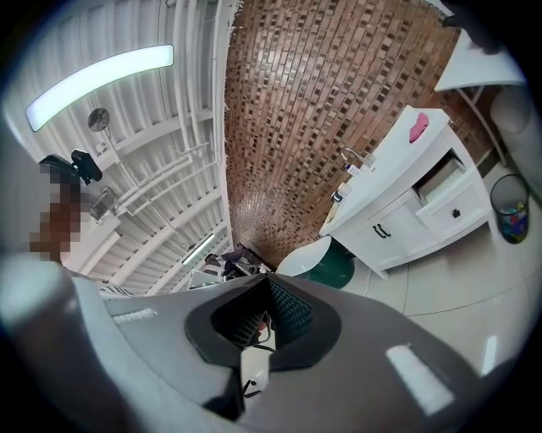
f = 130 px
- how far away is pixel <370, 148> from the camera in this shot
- 85 centimeters, roughly.
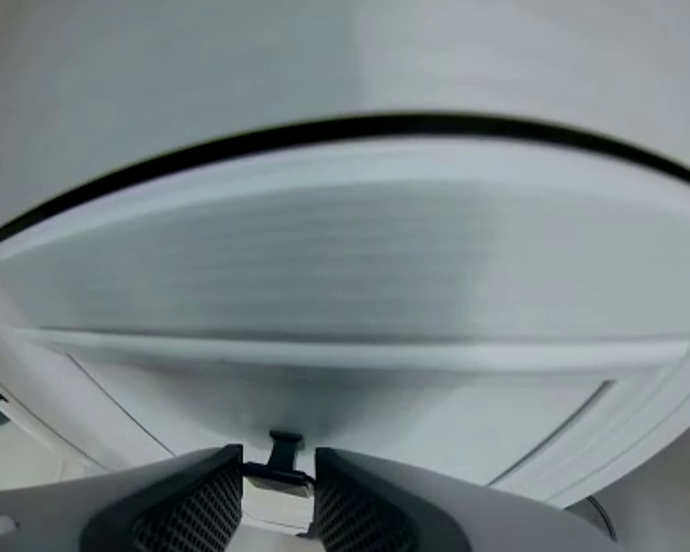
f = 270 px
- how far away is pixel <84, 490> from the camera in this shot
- 4 centimeters, roughly.
